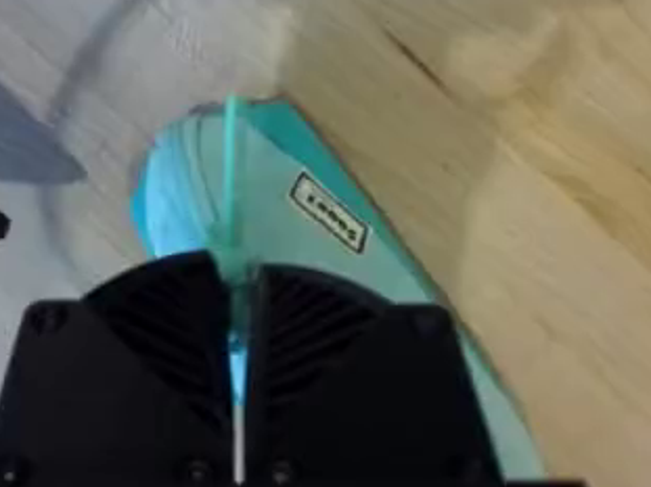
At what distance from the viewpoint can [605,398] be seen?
0.348 metres

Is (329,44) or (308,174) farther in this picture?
(329,44)

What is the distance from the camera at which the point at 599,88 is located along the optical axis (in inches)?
11.96

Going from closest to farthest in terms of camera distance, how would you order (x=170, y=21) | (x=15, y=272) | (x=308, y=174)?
(x=308, y=174) < (x=170, y=21) < (x=15, y=272)

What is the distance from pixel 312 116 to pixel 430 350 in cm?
17.0

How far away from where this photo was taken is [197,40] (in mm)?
285

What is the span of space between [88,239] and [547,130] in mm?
187

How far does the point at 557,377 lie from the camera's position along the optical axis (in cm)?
34.3

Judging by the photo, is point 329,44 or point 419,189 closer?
point 329,44

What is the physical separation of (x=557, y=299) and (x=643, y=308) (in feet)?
0.116

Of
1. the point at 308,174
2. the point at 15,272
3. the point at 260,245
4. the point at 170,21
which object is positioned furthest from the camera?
the point at 15,272

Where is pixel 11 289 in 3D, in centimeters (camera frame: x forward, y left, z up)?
(31.1, 13.2, -2.0)

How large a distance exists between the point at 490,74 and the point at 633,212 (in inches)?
3.21

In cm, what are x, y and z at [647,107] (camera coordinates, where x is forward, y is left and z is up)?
(30.7, -12.2, 5.3)

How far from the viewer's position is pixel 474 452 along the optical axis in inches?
4.93

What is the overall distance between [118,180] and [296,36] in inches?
3.57

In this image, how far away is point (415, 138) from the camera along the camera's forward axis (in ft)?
0.997

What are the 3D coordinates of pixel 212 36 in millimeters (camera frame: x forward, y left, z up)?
(285, 43, 79)

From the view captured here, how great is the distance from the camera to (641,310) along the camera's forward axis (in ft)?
1.100

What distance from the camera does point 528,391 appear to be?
0.344m

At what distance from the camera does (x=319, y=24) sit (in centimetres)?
28.7

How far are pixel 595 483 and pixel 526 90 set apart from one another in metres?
0.180

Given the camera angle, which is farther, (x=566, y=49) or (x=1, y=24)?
(x=566, y=49)
